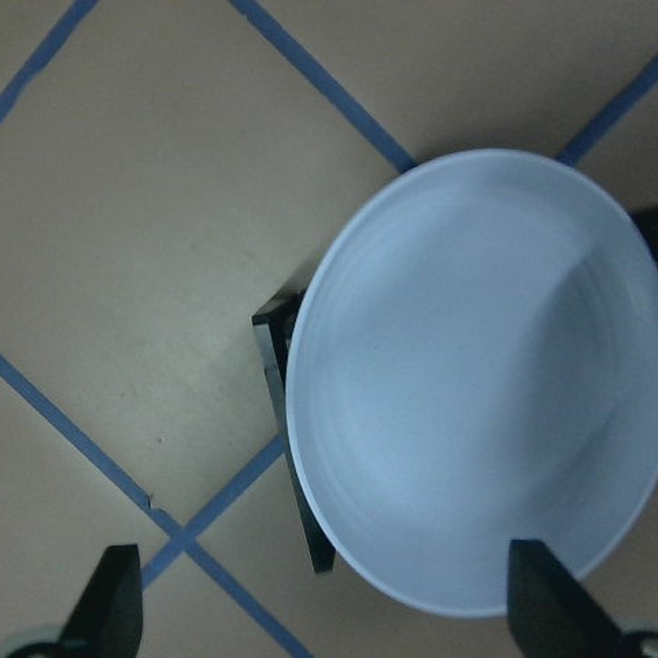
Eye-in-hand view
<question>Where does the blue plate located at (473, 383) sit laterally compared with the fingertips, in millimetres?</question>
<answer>86 millimetres to the right.</answer>
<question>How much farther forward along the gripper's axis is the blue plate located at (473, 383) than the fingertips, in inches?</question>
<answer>5.9 inches.</answer>
